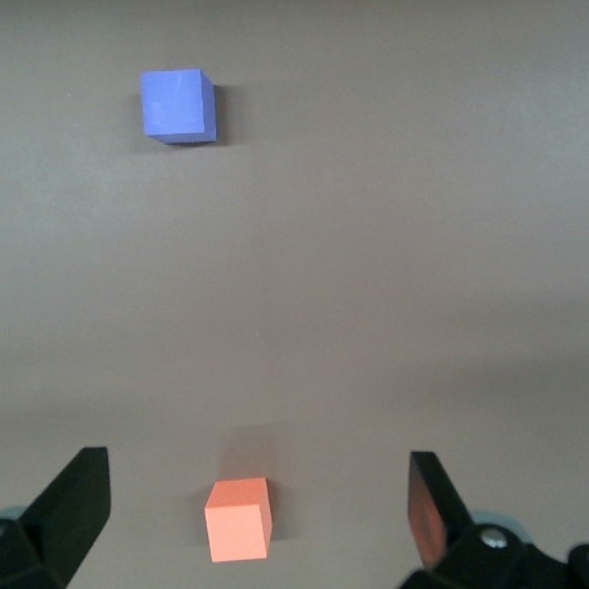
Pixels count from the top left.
[request] If you stood behind the camera looking the way it points, which hand would be on the side of the blue block at (178, 98): right or left?
[reply] left
[request] In standard image coordinates, is the x value of the blue block at (178, 98) less than half the image width?
[reply] yes
